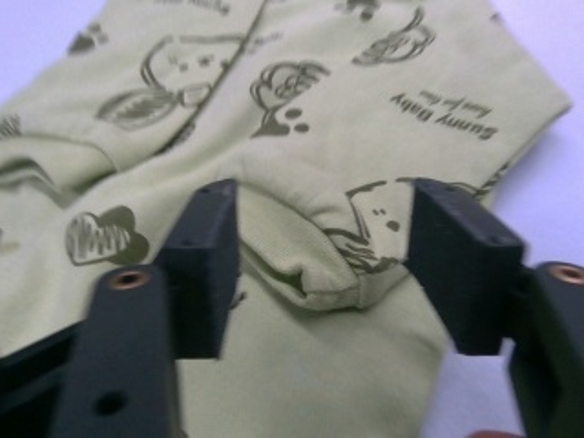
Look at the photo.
<question>Depth reading at the surface at 86,84? No need to be exact. Don't use digits.</question>
<answer>One hundred ninety-six millimetres</answer>
<question>Distance from camera to the surface at 39,192 minus distance to the surface at 289,312: what is it? No need to be exact. Don't use digits.</question>
<answer>Thirty-two millimetres</answer>
<question>Where along the depth axis is the surface at 265,183, counting from the camera? No need to be exact. Don't use digits.</question>
<answer>One hundred forty-one millimetres</answer>
<question>Check whether the surface at 508,190 lies at a greater depth than the surface at 438,340. Reply YES or NO.</question>
<answer>YES</answer>
<question>How far does the camera sit from the surface at 57,161? No need to be exact. Don't use digits.</question>
<answer>One hundred fifty-six millimetres</answer>
